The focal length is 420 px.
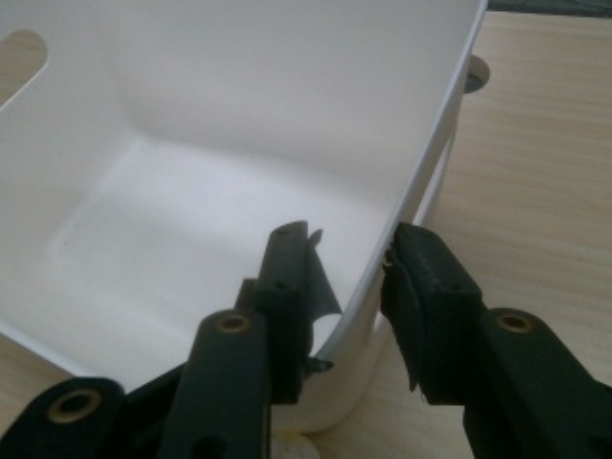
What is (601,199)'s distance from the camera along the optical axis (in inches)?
9.84

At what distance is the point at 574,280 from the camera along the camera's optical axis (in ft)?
0.751

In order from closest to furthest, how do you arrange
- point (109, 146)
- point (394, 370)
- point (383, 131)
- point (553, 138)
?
point (394, 370) → point (383, 131) → point (553, 138) → point (109, 146)

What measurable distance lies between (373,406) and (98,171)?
0.245m

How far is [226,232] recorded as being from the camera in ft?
0.888

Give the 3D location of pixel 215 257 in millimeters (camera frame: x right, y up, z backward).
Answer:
(-57, -17, -263)

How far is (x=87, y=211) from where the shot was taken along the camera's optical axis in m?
0.295

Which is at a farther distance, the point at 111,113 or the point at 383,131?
the point at 111,113

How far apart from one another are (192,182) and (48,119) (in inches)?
3.89

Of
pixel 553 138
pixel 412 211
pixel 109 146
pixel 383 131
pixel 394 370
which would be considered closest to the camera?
pixel 412 211

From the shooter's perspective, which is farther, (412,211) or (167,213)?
(167,213)

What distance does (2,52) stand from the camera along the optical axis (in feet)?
1.420

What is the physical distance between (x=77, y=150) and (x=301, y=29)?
6.92 inches

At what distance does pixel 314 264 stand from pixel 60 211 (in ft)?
0.849

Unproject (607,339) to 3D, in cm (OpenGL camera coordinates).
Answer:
(15.6, -5.7, -21.1)

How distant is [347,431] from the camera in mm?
210

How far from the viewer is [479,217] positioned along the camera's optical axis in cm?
25.7

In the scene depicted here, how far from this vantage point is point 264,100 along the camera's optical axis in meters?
0.270

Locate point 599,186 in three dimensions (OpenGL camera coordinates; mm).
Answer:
(183, 27, -254)

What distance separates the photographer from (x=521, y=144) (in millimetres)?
279

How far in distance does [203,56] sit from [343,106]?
0.097 metres

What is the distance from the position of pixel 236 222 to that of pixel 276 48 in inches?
4.33
